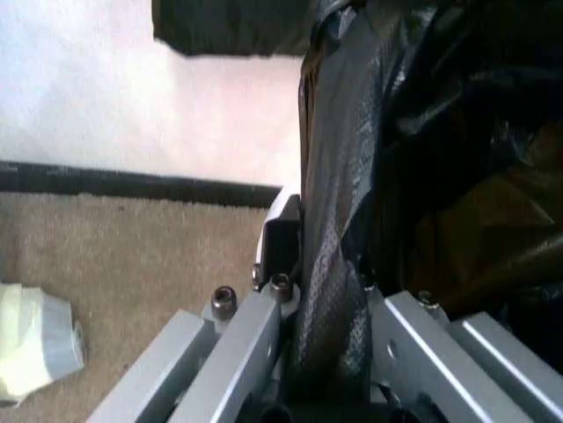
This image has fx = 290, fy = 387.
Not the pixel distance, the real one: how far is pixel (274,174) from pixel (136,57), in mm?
around 266 mm
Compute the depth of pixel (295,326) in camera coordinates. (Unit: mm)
around 89 mm
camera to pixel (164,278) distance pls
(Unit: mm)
around 471 mm
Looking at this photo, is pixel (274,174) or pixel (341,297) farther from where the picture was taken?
pixel (274,174)
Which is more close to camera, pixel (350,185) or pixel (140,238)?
pixel (350,185)
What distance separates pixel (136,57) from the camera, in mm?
around 324 mm
